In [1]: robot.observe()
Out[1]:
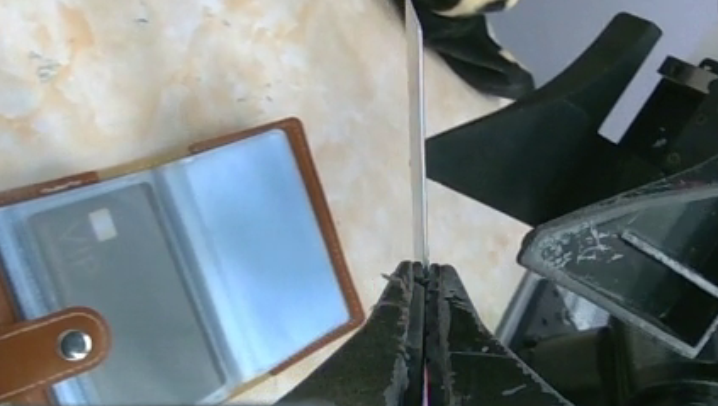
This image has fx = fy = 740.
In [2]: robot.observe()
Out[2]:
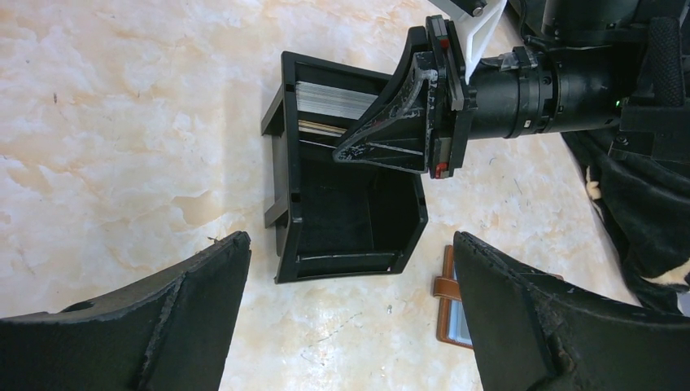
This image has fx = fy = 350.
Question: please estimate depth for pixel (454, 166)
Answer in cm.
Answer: 26.4 centimetres.

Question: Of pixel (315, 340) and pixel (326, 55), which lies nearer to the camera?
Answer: Pixel (315, 340).

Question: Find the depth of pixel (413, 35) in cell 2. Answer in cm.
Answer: 22.9 centimetres.

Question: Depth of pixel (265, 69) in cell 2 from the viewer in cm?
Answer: 36.1 centimetres.

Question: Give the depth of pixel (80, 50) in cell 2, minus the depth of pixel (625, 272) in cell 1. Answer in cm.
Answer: 5.3 centimetres.

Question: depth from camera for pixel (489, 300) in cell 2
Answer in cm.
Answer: 11.0 centimetres.

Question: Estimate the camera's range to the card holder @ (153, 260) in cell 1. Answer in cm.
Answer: 28.5 centimetres.

